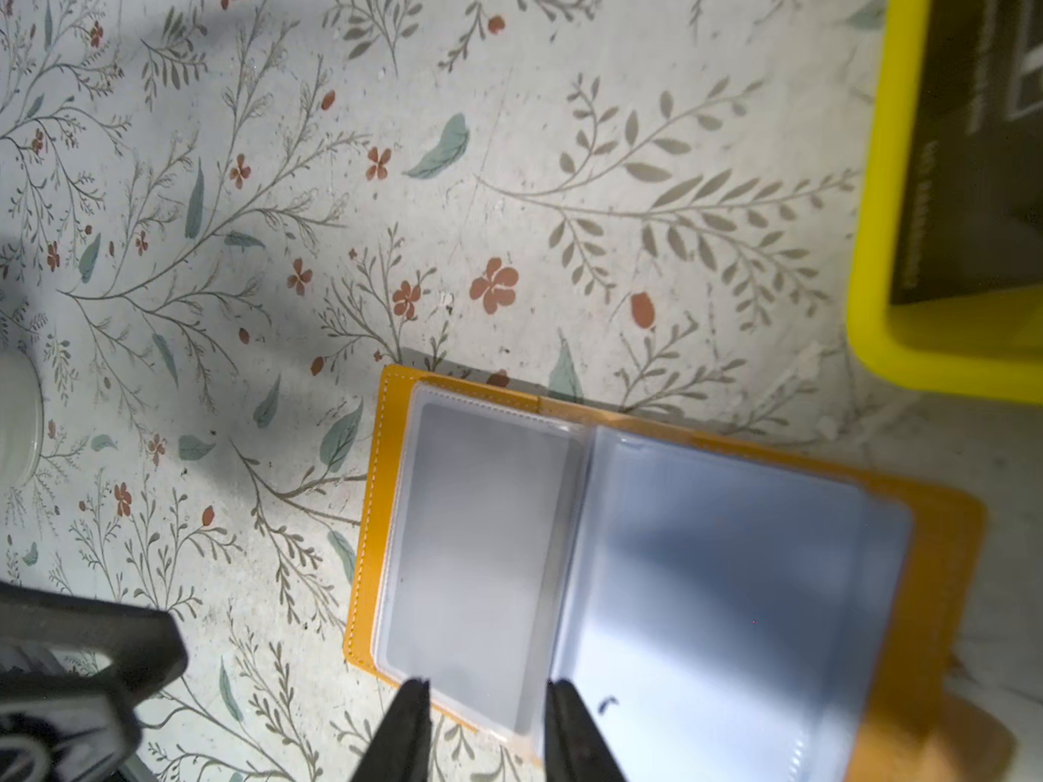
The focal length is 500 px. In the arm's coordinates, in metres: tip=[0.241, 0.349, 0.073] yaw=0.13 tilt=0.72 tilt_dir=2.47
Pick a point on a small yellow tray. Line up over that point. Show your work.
Small yellow tray: at (995, 348)
Spot straight below the gripper: (578, 623)
Error right in the image ≈ 0.079 m
Error up in the image ≈ 0.061 m
Image right, in the arm's axes = (cos(yaw), sin(yaw)) = (cos(0.13), sin(0.13)) = (0.992, 0.130)
Image up, in the arm's axes = (-sin(yaw), cos(yaw)) = (-0.130, 0.992)
Move = error right * image right + error up * image up = 0.079 * (0.992, 0.130) + 0.061 * (-0.130, 0.992) = (0.070, 0.071) m
Target = tip + move = (0.241, 0.349) + (0.070, 0.071) = (0.311, 0.420) m
Distance to move = sqrt(0.070^2 + 0.071^2) = 0.100 m
Lined up to begin with (within 0.02 m)? 0.100 >= 0.02, so no
